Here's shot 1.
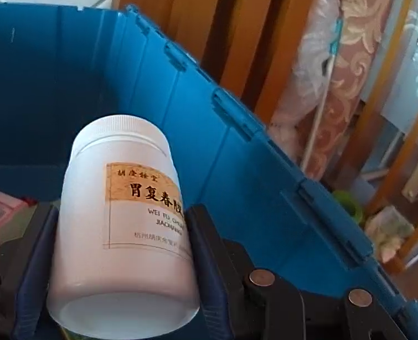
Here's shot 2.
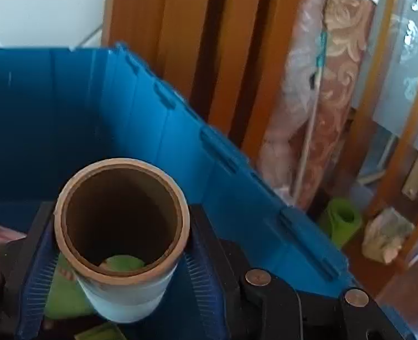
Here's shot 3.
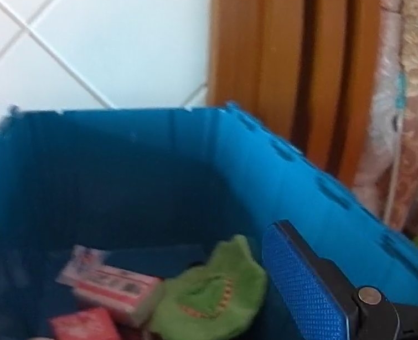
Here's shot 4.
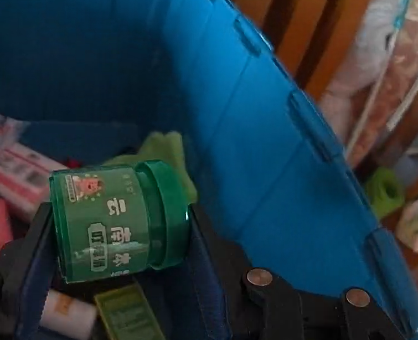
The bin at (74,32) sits 17.2 in from the camera.
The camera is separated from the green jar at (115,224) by 3.9 in.
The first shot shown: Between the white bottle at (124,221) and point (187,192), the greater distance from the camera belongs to point (187,192).
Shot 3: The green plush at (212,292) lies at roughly 19.7 in from the camera.
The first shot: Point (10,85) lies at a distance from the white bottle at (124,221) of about 18.9 in.
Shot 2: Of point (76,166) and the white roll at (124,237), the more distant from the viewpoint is point (76,166).
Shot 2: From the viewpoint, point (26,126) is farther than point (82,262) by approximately 15.9 in.
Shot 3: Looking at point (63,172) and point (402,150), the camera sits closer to point (63,172).
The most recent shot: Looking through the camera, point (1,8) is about 14.5 in away.
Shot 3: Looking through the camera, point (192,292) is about 20.7 in away.
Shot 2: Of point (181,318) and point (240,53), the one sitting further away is point (240,53).
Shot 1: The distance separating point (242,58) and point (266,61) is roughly 3.8 in.
